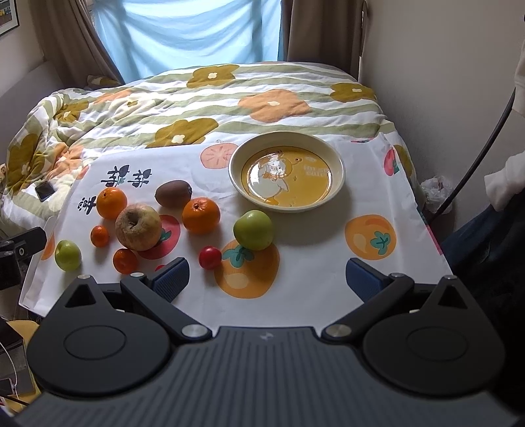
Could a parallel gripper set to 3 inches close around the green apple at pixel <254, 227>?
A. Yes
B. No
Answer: A.
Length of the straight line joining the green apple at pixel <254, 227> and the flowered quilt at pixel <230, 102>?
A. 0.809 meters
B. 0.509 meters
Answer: A.
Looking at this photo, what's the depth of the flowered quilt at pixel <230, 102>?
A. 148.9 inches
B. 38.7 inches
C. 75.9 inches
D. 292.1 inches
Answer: B.
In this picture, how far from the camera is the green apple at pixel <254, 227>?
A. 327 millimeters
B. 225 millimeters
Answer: A.
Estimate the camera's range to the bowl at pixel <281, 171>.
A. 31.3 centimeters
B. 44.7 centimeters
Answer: B.
